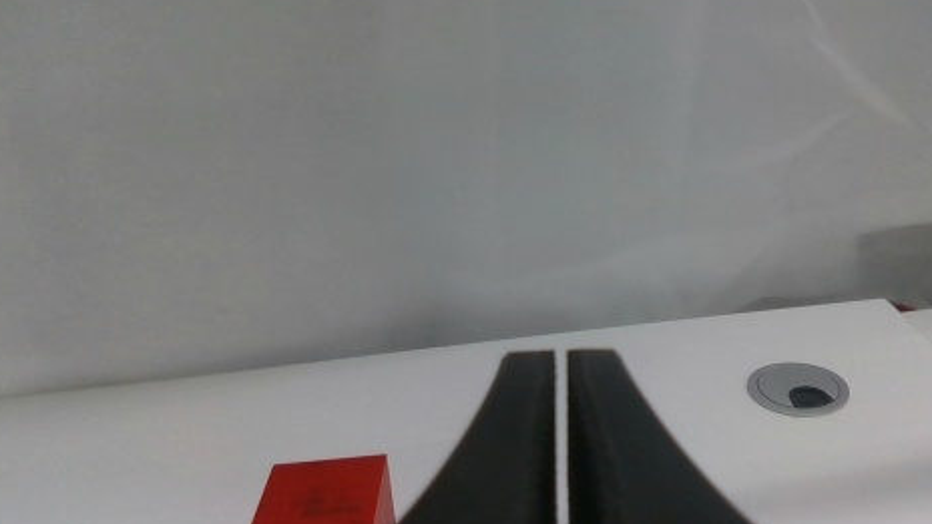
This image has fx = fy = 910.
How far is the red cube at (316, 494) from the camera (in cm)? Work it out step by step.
Actual span ≈ 5.3 cm
Edges: (262, 494), (390, 494)
Apparent span = 390 - 262 = 128 px
Distance = focal length · actual span / apparent span = 910 · 5.3 / 128 = 37.7 cm
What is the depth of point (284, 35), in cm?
54.8
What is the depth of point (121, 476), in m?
0.500
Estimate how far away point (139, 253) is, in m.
0.572
